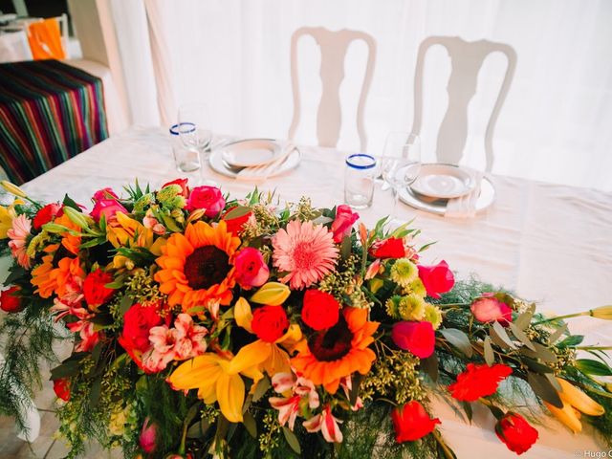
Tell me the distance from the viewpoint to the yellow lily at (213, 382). 820 millimeters
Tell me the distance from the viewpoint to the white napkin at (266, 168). 1555 millimeters
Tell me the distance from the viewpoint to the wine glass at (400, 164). 1306 millimeters
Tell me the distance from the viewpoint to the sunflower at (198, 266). 855 millimeters
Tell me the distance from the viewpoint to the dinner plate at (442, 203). 1423 millimeters
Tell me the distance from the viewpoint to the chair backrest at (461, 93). 1984 millimeters
